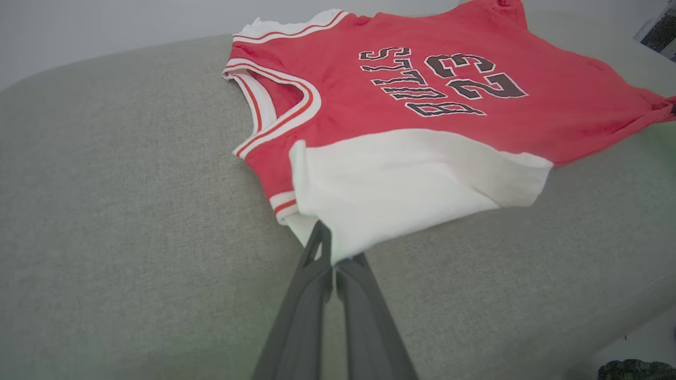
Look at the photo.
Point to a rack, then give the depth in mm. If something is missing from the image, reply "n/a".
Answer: n/a
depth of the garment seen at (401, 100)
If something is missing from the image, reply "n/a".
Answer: 245 millimetres.
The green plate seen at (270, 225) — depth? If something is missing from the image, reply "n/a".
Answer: n/a
